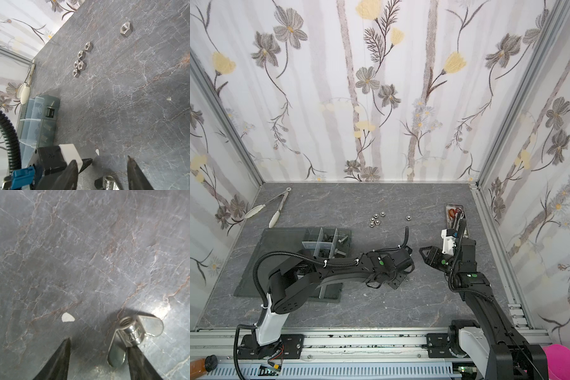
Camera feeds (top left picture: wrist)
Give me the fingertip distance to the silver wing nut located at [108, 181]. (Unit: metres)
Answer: 0.128 metres in a straight line.
